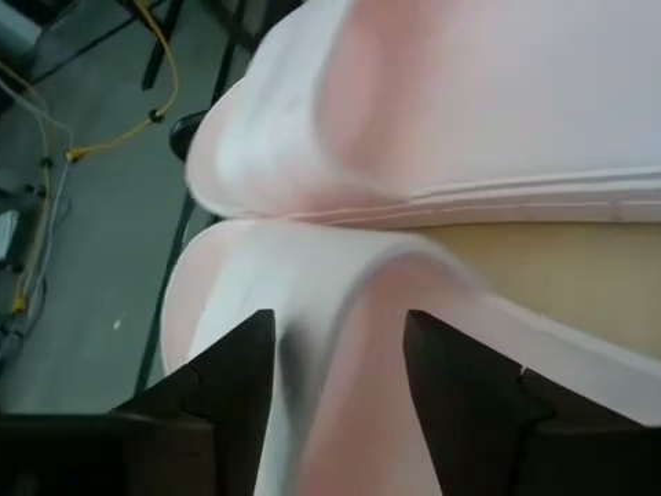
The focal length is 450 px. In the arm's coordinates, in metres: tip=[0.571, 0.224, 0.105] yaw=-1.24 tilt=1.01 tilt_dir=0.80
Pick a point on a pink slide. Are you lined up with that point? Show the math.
Pink slide: at (419, 112)
Spot straight below the gripper: (343, 330)
Error right in the image ≈ 0.015 m
Error up in the image ≈ 0.102 m
Image right, in the arm's axes = (cos(yaw), sin(yaw)) = (cos(-1.24), sin(-1.24)) = (0.325, -0.946)
Image up, in the arm's axes = (-sin(yaw), cos(yaw)) = (0.946, 0.325)
Move = error right × image right + error up × image up = 0.015 × (0.325, -0.946) + 0.102 × (0.946, 0.325) = (0.101, 0.019) m
Goal = tip + move = (0.571, 0.224) + (0.101, 0.019) = (0.672, 0.243) m
Distance to move = √(0.101² + 0.019²) = 0.103 m
Lined up (within 0.02 m)? 0.103 ≥ 0.02, so no
